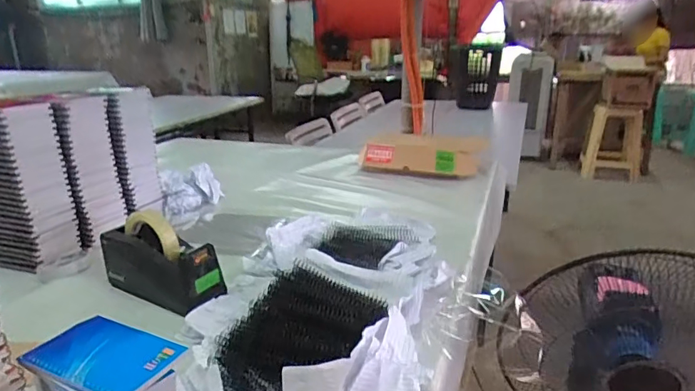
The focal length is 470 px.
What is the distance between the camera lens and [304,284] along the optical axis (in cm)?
63.9

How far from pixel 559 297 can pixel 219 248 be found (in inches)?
23.64

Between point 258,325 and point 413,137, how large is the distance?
799mm

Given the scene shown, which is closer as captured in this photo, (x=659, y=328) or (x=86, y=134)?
(x=659, y=328)

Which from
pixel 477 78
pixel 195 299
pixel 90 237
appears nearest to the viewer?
pixel 195 299

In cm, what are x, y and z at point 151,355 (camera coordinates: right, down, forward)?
(-18.1, 14.8, 43.5)

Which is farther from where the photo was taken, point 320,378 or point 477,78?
point 477,78

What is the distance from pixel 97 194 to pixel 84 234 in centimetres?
7.6

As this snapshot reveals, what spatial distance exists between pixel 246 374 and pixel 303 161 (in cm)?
96.8

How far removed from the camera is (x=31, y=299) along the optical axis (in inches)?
28.27

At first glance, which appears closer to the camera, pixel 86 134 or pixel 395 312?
pixel 395 312

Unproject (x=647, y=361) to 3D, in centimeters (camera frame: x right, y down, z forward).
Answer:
(43.4, 24.0, 69.0)

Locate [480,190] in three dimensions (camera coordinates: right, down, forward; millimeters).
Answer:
(329, -12, 1172)

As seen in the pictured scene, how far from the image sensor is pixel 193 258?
66.5 centimetres

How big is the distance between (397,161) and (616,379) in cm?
67.4

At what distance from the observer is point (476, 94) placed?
230.6 centimetres

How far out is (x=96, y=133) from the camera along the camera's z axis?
835mm

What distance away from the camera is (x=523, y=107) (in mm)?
2220

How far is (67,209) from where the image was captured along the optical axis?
2.664 feet

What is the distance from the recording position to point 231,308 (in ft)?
2.133

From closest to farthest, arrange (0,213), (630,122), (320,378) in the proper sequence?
1. (320,378)
2. (0,213)
3. (630,122)

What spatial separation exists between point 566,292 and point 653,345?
144 millimetres

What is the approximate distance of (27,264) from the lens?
774 mm
